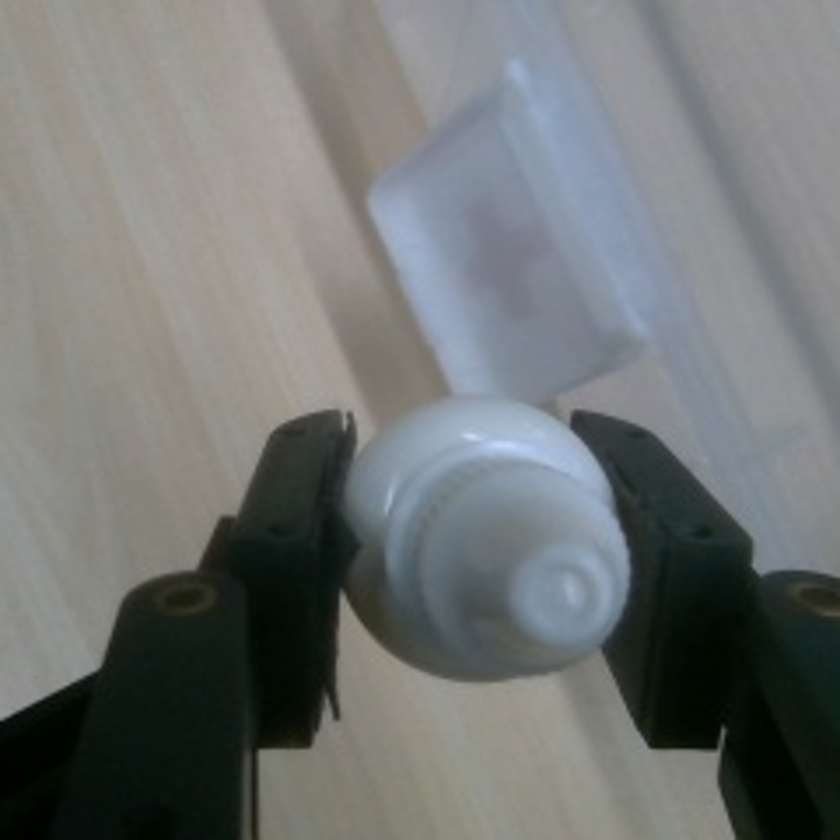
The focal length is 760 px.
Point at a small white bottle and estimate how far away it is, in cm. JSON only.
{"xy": [477, 533], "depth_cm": 7.2}
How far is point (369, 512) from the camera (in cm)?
8.4
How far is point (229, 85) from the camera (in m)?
0.246
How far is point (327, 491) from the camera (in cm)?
8.8
